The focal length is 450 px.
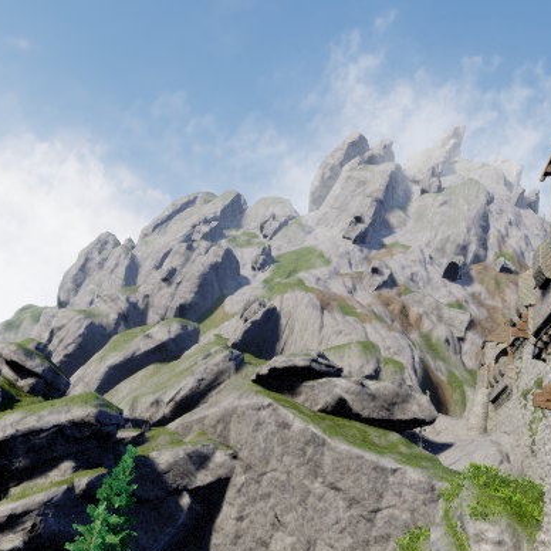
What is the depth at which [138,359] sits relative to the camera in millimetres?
74132

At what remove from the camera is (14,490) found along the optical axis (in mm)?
32608

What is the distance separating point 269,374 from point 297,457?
1025 cm

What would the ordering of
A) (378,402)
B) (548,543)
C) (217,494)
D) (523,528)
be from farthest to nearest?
(378,402)
(217,494)
(523,528)
(548,543)

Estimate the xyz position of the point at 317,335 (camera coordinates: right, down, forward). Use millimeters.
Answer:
(5877, 9757, 74276)

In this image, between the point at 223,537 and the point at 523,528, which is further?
the point at 223,537

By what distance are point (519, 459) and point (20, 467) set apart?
137 ft

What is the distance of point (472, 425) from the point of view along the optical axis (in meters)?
58.0

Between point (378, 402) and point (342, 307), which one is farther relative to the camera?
point (342, 307)

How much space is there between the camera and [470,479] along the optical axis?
2711 centimetres

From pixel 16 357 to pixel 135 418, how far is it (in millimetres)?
14148

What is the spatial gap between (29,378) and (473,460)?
1653 inches

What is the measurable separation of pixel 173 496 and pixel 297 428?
13515 millimetres

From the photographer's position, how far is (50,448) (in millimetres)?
34140

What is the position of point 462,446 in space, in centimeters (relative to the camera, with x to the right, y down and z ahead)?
(1925, 1840, 5240)

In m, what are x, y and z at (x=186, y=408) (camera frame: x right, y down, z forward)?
(-11.77, 17.09, 56.99)

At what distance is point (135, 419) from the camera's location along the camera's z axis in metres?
47.7

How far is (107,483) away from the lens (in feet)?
99.1

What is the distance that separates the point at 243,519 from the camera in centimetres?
4285

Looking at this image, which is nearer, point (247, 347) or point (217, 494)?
point (217, 494)

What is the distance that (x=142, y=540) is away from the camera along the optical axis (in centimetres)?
3976

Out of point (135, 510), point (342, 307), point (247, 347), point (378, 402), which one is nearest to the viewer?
point (135, 510)

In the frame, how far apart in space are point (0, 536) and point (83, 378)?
1574 inches
